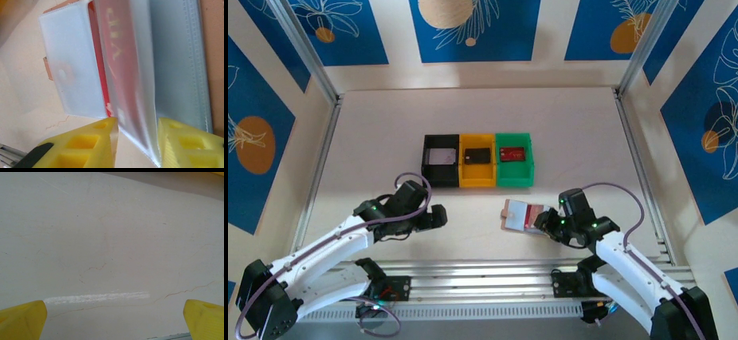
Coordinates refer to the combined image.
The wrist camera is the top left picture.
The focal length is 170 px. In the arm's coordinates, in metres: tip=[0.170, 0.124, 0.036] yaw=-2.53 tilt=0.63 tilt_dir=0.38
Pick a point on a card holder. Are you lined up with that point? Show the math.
Card holder: pixel (217, 48)
Going straight down, the gripper lands at: (155, 108)
Offset right in the picture ~ 0.030 m
Offset up in the picture ~ 0.043 m
Picture right, in the arm's axes = (cos(yaw), sin(yaw)) = (cos(-2.53), sin(-2.53)) = (-0.819, -0.574)
Picture up, in the arm's axes = (-sin(yaw), cos(yaw)) = (0.574, -0.819)
Move = offset right * picture right + offset up * picture up = 0.030 * (-0.819, -0.574) + 0.043 * (0.574, -0.819) = (0.000, -0.052) m
Target = tip + move = (0.170, 0.124) + (0.000, -0.052) = (0.170, 0.072) m
Distance to move = sqrt(0.000**2 + (-0.052)**2) = 0.052 m
Lined up (within 0.02 m)? 0.052 >= 0.02, so no
